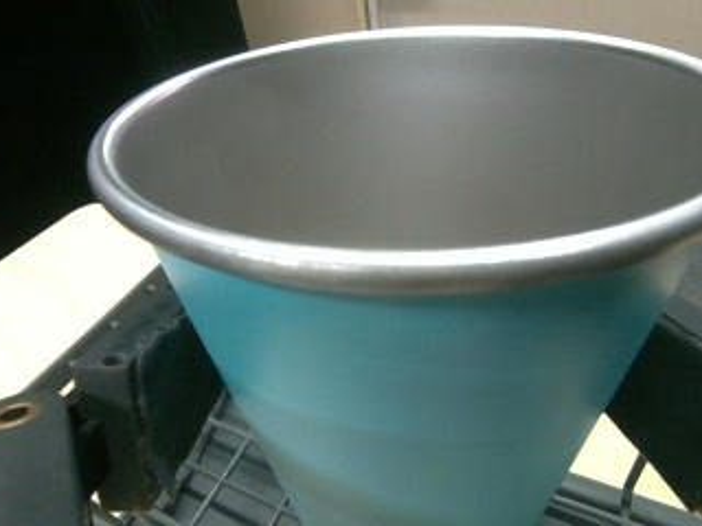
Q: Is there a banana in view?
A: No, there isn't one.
Q: Estimate the camera's range to pixel (376, 191). Tell me briefly.
A: Around 0.11 m.
Q: How far into the scene is pixel (119, 139), counting from the camera? Tell me briefly.
A: 0.06 m.
Q: What depth does the camera see pixel (646, 104) at? Tell me briefly.
A: Around 0.07 m.
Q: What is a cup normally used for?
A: It is normally used for holding drinks.
Q: Give the depth of the cup located at (444, 329) relative to the camera. Answer in a sentence.
A: I'd estimate 0.04 m.
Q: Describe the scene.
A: A teal cup with a shiny metal rim and grey interior fills most of the view, between dark gripper fingers. Below it is a dark wire grid, with a pale wooden surface around it. The background has a black area on the left and a beige wall.
